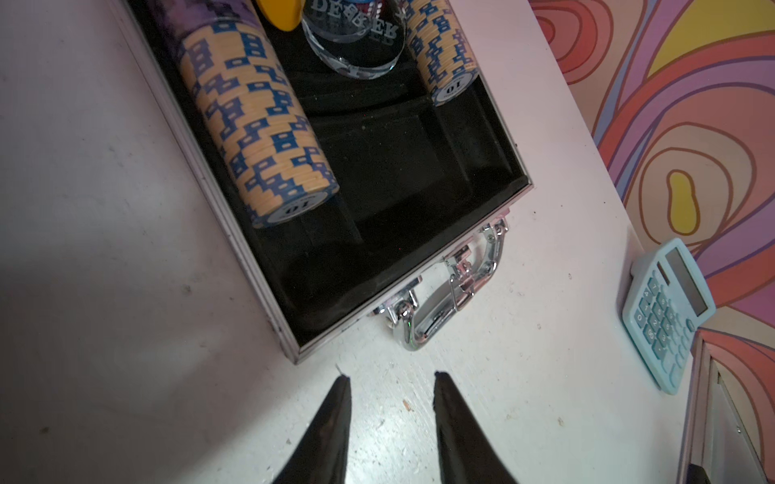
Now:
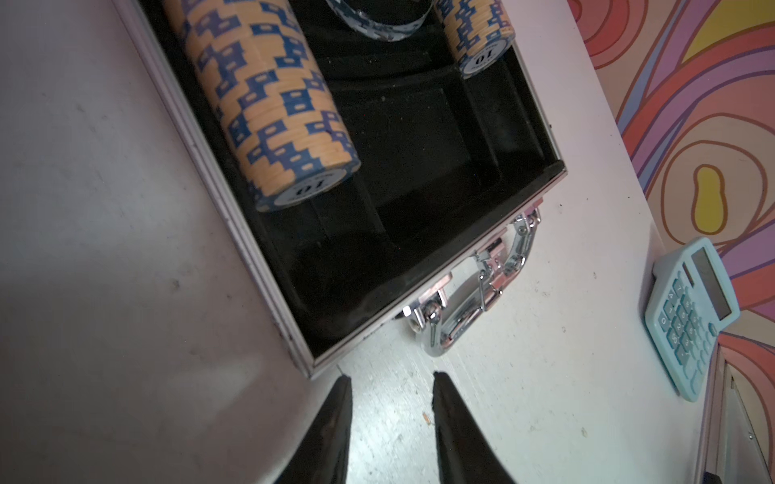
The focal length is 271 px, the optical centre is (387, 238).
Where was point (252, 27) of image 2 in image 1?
[248, 85]
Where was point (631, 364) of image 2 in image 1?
[608, 359]
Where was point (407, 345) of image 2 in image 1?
[387, 340]
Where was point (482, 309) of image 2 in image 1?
[455, 308]
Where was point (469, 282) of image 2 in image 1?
[445, 285]
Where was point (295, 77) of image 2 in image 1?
[283, 122]
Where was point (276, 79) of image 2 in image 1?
[267, 124]
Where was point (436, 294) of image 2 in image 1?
[408, 295]
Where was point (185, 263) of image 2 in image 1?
[194, 272]
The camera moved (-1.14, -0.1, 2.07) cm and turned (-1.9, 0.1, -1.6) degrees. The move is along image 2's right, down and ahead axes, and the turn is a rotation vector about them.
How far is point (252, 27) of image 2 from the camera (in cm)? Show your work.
Same point in image 1: (248, 85)
Lens distortion: small, but non-square pixels can throw off triangulation
Depth by eye ≈ 8.0 cm
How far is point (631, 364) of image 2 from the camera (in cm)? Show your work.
Same point in image 1: (608, 359)
Lens distortion: small
Corrected for the turn = (608, 359) rotated by (1.9, -0.1, 1.6) degrees = (601, 354)
Parallax in x = 601 − 631 = -30 px
Pixels from centre = 601 − 387 = 214 px
Depth = (focal length × move right − pixels from centre × move ahead) / parallax = (271 × (-1.14) − 214 × 2.07) / (-30) = (-308.94 − 442.98) / (-30) = -751.92 / (-30) = 25.1 cm
